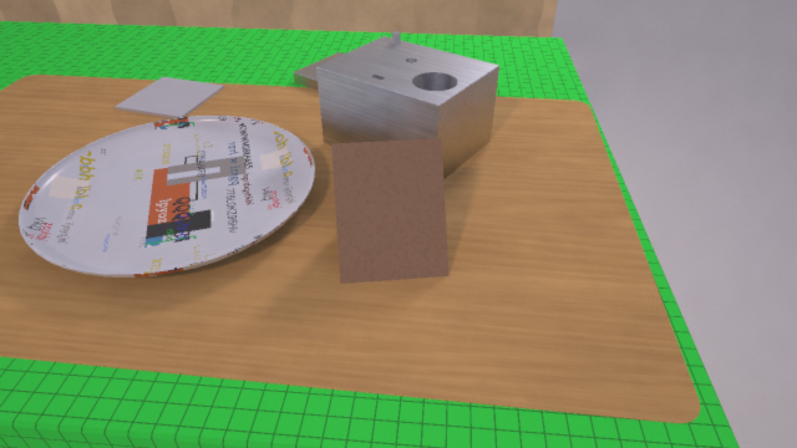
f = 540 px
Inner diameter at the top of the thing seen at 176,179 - 20.1cm
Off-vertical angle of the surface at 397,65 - 90 deg
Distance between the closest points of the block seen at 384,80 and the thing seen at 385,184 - 4.9cm
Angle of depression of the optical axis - 38 deg
